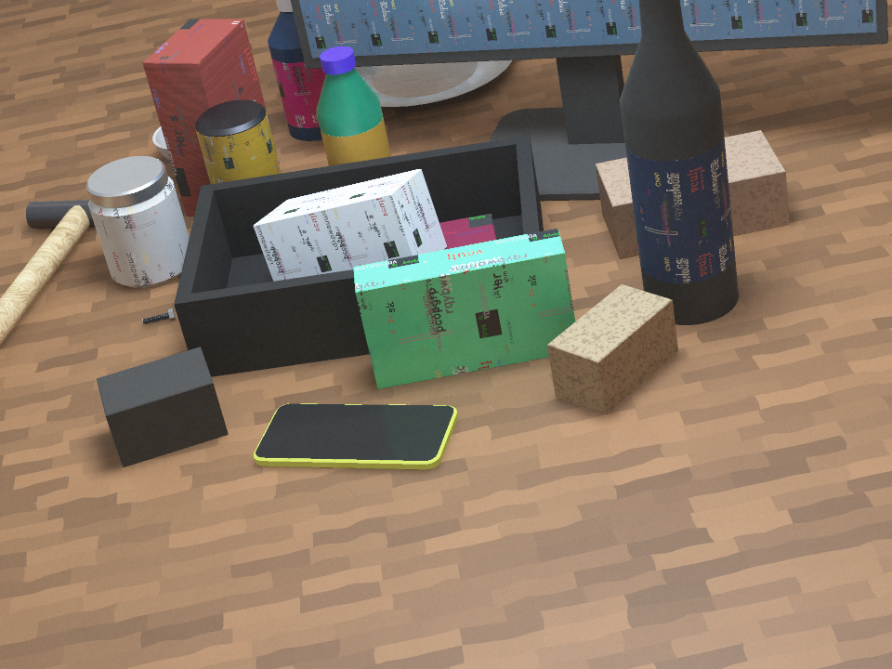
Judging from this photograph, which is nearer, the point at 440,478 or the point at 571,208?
the point at 440,478

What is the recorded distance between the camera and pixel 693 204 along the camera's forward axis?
134.6 centimetres

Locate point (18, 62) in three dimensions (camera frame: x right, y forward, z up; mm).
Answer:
(-513, 2105, 326)

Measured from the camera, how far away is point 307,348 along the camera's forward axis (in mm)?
1446

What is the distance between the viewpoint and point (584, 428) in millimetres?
1316

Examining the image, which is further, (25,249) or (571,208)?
(25,249)

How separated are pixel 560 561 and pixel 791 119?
639 mm

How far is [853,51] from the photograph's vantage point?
5.771 feet

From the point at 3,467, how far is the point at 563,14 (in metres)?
0.634

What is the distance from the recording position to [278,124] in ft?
6.042

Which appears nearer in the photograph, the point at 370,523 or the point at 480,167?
the point at 370,523

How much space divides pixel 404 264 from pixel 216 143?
0.948 ft

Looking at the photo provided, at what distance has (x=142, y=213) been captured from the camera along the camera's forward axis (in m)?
1.557

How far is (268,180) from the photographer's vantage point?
62.00 inches

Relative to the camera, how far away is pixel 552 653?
112.5cm

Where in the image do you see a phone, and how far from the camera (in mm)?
(357, 436), 1343 mm

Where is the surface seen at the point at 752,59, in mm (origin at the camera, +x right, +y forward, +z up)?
(311, 1783, 280)

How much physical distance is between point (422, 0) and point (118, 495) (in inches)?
21.95
